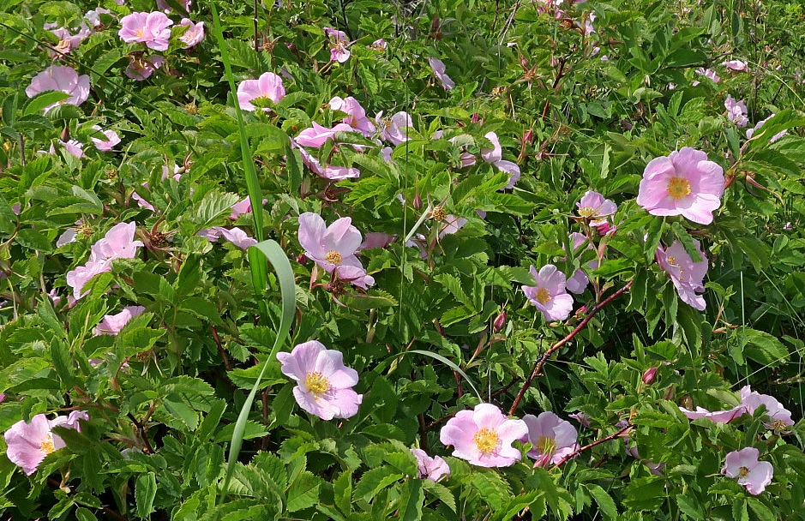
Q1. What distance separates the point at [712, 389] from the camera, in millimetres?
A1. Maybe 838 mm.

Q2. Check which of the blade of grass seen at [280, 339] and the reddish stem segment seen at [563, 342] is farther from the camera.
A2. It's the reddish stem segment.

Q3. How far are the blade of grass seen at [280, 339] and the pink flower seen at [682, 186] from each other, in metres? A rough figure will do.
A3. ~0.31 m

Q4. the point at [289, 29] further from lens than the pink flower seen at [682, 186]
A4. yes

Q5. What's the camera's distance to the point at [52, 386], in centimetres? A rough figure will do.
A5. It's 69 cm away.

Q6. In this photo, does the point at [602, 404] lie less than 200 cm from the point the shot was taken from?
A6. yes

